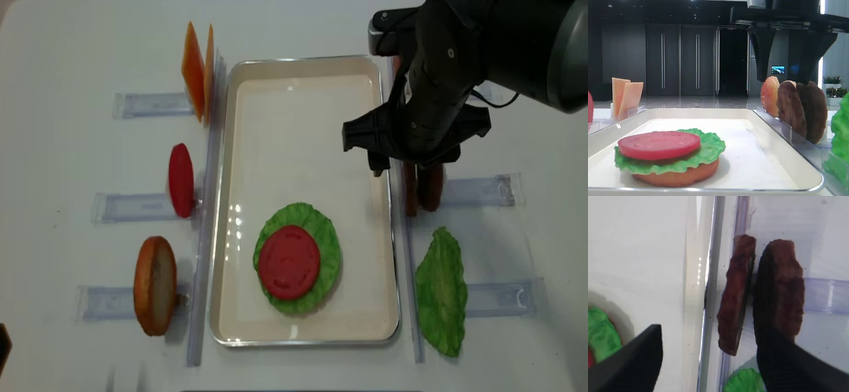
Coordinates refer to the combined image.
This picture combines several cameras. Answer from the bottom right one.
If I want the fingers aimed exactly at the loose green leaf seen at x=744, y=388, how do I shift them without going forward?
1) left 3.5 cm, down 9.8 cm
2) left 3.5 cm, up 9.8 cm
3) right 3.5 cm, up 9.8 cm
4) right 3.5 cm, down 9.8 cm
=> 4
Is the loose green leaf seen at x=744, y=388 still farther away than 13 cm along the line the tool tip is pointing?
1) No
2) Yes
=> 1
